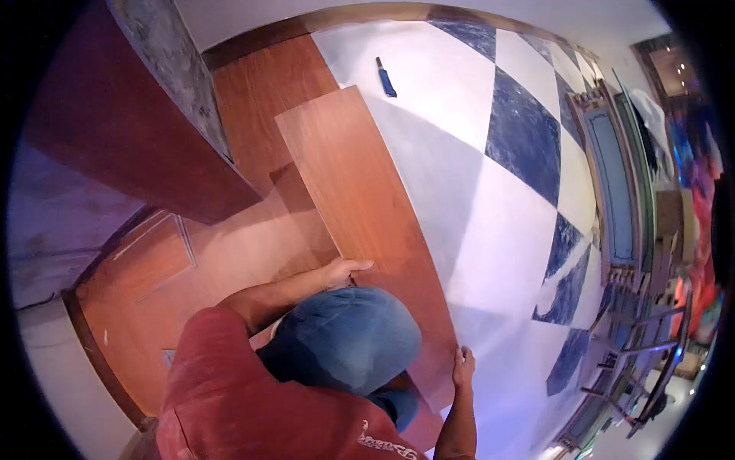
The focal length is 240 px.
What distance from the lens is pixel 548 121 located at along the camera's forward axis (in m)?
1.010

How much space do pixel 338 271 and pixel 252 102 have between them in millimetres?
682

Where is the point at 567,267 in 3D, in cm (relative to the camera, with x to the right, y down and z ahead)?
(120.2, 21.4, 106.3)

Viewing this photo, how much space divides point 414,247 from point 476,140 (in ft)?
2.052

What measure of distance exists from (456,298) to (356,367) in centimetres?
70.9

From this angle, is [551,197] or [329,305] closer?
[329,305]

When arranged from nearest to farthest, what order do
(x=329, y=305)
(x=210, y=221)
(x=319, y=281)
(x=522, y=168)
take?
(x=329, y=305)
(x=319, y=281)
(x=210, y=221)
(x=522, y=168)

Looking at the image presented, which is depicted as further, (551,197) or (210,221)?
(551,197)

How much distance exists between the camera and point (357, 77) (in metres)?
0.738

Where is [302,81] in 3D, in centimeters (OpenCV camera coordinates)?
(-23.8, -52.9, 68.8)

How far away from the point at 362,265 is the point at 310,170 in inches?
8.72

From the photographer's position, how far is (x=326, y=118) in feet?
1.418

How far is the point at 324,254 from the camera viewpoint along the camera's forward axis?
27.97 inches

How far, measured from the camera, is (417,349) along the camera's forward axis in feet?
0.975

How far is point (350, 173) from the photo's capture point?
466 millimetres

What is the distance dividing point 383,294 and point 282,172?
1.775ft

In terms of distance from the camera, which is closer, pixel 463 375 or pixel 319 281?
pixel 319 281

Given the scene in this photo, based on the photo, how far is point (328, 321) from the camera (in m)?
0.298

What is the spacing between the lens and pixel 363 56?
740 mm

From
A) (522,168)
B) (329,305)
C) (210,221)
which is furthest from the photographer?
(522,168)

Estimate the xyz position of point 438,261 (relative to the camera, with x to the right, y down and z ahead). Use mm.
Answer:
(249, 105, 833)

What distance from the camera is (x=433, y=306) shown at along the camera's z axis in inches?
22.41

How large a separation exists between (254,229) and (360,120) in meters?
0.439
